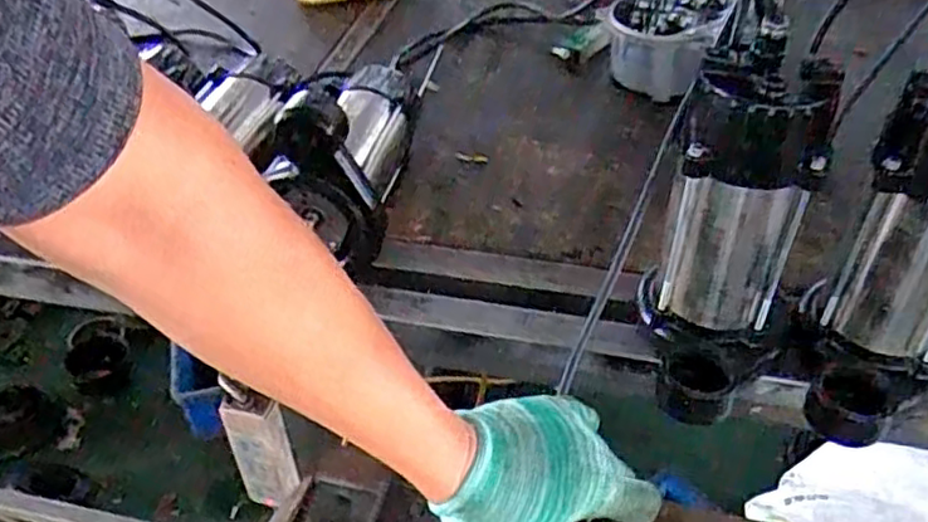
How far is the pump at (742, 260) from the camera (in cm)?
56.6
